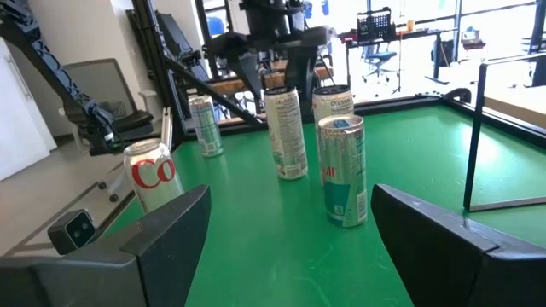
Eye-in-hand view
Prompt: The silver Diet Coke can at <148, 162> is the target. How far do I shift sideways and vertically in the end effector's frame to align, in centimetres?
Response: left by 17.7 centimetres, then down by 8.9 centimetres

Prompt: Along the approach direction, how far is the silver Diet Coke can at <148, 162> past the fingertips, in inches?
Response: about 9.9 inches

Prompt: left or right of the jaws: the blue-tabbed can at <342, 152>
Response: right

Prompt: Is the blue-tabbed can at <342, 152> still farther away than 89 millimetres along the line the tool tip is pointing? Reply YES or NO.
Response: YES

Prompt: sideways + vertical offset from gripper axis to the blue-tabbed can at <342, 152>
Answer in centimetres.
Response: right by 7.1 centimetres, then down by 5.6 centimetres

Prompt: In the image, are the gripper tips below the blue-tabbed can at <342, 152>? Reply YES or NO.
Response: YES

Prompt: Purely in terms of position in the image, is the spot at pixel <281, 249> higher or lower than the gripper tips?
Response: lower

